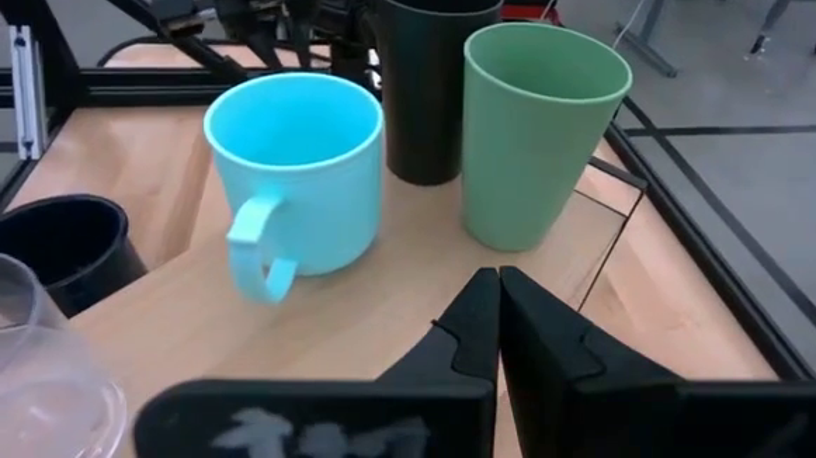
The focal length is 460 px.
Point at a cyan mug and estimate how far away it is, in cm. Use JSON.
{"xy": [295, 122], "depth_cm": 27.0}
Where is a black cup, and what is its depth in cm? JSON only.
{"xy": [63, 232], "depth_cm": 37.4}
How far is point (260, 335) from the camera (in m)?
0.239
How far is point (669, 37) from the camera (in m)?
3.251
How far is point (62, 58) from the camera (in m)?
0.552
